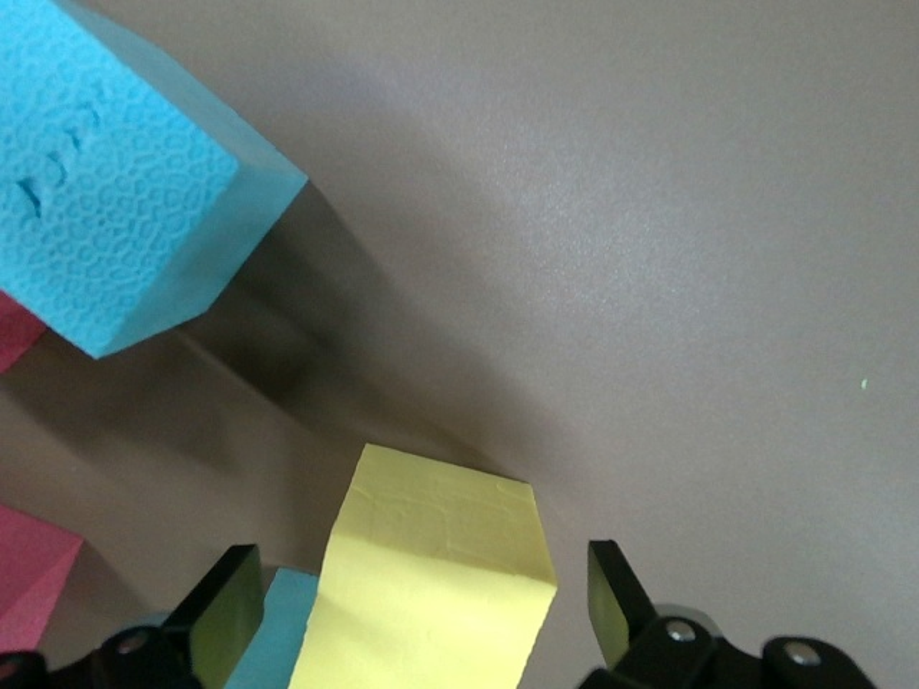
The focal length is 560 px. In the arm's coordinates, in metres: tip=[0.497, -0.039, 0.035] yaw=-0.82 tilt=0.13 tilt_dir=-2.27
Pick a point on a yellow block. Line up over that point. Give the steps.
Yellow block: pixel (438, 584)
Where the gripper would land: (426, 548)
Offset right in the picture ~ 0.005 m
Offset up in the picture ~ 0.008 m (measured in the arm's xy plane; from this camera angle, the point appears below the landing spot)
Picture right, in the arm's axes = (cos(yaw), sin(yaw)) = (cos(-0.82), sin(-0.82)) = (0.682, -0.731)
Picture up, in the arm's axes = (-sin(yaw), cos(yaw)) = (0.731, 0.682)
Move = offset right * picture right + offset up * picture up = 0.005 * (0.682, -0.731) + 0.008 * (0.731, 0.682) = (0.009, 0.002) m
New position = tip + move = (0.497, -0.039) + (0.009, 0.002) = (0.506, -0.037) m
Length of the move = sqrt(0.009**2 + 0.002**2) = 0.009 m
Lined up before the move (within 0.02 m)? 0.009 < 0.02, so yes
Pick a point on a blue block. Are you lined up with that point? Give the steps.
Blue block: pixel (141, 193)
Where the gripper would land: (426, 548)
Offset right in the picture ~ -0.058 m
Offset up in the picture ~ 0.102 m
Picture right, in the arm's axes = (cos(yaw), sin(yaw)) = (cos(-0.82), sin(-0.82)) = (0.682, -0.731)
Picture up, in the arm's axes = (-sin(yaw), cos(yaw)) = (0.731, 0.682)
Move = offset right * picture right + offset up * picture up = -0.058 * (0.682, -0.731) + 0.102 * (0.731, 0.682) = (0.035, 0.112) m
New position = tip + move = (0.497, -0.039) + (0.035, 0.112) = (0.532, 0.073) m
Length of the move = sqrt(0.035**2 + 0.112**2) = 0.117 m
Lined up (within 0.02 m)? 0.117 >= 0.02, so no
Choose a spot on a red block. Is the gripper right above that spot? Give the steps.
Red block: pixel (39, 551)
Where the gripper would land: (426, 548)
Offset right in the picture ~ -0.137 m
Offset up in the picture ~ -0.018 m
Picture right, in the arm's axes = (cos(yaw), sin(yaw)) = (cos(-0.82), sin(-0.82)) = (0.682, -0.731)
Picture up, in the arm's axes = (-sin(yaw), cos(yaw)) = (0.731, 0.682)
Move = offset right * picture right + offset up * picture up = -0.137 * (0.682, -0.731) + (-0.018) * (0.731, 0.682) = (-0.107, 0.088) m
New position = tip + move = (0.497, -0.039) + (-0.107, 0.088) = (0.390, 0.049) m
Length of the move = sqrt((-0.107)**2 + 0.088**2) = 0.139 m
Lined up (within 0.02 m)? 0.139 >= 0.02, so no
